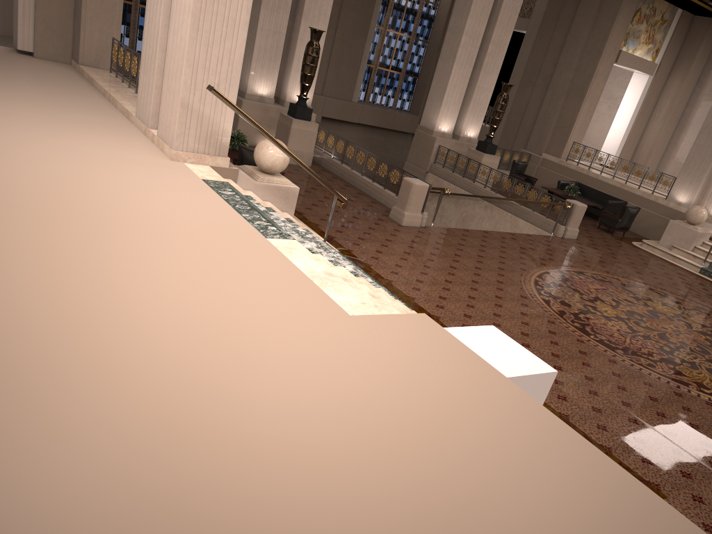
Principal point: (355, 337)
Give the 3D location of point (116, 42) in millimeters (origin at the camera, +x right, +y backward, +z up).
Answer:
(-4536, -11601, 5578)

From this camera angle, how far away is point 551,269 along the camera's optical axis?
11.4 meters

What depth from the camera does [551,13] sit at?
1976cm

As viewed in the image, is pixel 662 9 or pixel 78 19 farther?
pixel 662 9

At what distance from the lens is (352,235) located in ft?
33.0

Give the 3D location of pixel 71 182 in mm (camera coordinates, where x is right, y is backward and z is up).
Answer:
(-2698, -5804, 1467)

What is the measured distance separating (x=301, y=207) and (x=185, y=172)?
12.4 ft

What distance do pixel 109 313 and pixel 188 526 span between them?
6.02 feet

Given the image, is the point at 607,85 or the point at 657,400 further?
the point at 607,85

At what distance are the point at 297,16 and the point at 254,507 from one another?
14.0 m

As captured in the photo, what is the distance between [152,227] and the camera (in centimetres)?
531

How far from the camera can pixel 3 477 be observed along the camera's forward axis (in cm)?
244

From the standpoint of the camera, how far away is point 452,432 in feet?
11.8

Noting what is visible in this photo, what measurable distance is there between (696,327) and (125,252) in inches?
376

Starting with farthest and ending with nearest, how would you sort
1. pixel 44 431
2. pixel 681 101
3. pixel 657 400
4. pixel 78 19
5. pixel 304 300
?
1. pixel 681 101
2. pixel 78 19
3. pixel 657 400
4. pixel 304 300
5. pixel 44 431

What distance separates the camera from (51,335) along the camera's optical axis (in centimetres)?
342

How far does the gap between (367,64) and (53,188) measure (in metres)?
20.2

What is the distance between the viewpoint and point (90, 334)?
3.54 meters

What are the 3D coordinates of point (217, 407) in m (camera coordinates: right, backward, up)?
(-0.73, -3.22, -0.37)

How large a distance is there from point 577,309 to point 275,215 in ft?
16.6

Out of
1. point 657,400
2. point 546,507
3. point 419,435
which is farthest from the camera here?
point 657,400

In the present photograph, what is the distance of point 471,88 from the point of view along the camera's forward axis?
691 inches
